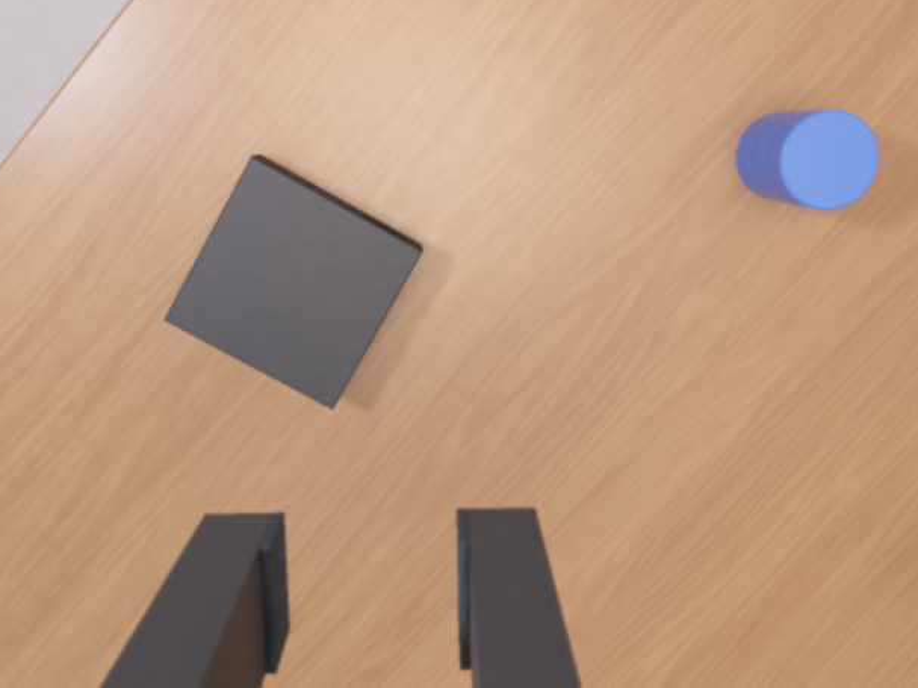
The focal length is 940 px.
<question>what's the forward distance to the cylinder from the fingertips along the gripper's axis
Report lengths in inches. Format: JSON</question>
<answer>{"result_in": 8.7}</answer>
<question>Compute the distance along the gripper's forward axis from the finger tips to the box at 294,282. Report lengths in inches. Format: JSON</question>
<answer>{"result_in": 9.7}</answer>
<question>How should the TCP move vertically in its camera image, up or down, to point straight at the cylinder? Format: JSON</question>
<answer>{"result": "up"}</answer>
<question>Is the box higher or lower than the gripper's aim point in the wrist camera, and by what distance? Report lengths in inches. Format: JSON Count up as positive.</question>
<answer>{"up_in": 0.4}</answer>
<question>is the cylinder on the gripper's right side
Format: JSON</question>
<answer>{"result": true}</answer>
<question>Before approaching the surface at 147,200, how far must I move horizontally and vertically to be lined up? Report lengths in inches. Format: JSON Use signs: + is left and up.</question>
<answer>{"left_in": 4.7, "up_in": 1.7}</answer>
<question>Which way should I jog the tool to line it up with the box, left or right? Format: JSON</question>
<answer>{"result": "left"}</answer>
